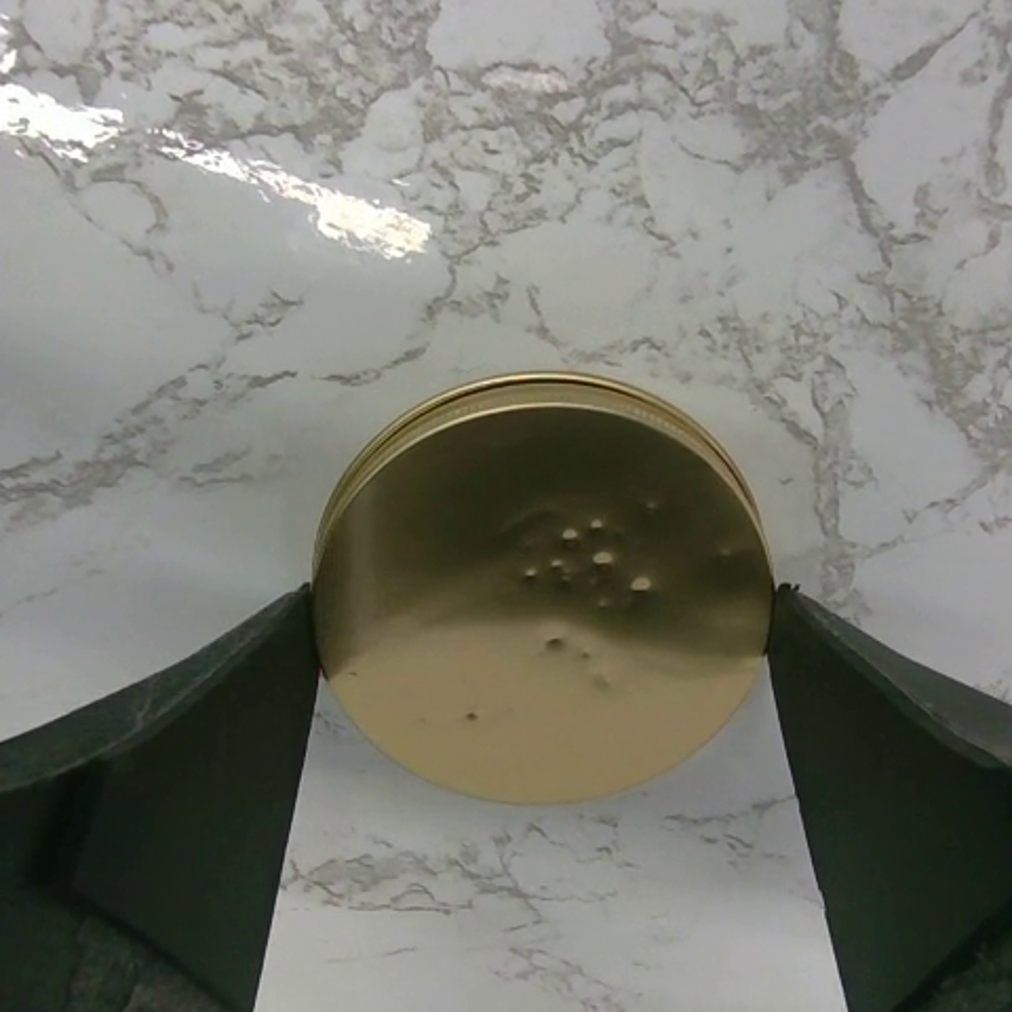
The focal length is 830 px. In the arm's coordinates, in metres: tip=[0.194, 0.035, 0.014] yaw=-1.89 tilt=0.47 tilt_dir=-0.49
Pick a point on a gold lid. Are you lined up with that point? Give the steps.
Gold lid: at (542, 557)
Where the gripper would land: (544, 623)
Gap right in the image ≈ -0.001 m
Gap up in the image ≈ 0.015 m
Image right, in the arm's axes = (cos(yaw), sin(yaw)) = (cos(-1.89), sin(-1.89)) = (-0.314, -0.949)
Image up, in the arm's axes = (-sin(yaw), cos(yaw)) = (0.949, -0.314)
Move = gap right × image right + gap up × image up = -0.001 × (-0.314, -0.949) + 0.015 × (0.949, -0.314) = (0.015, -0.004) m
Goal = tip + move = (0.194, 0.035) + (0.015, -0.004) = (0.209, 0.031) m
Length of the move = √(0.015² + (-0.004)²) = 0.016 m
Lined up (within 0.02 m)? 0.016 < 0.02, so yes
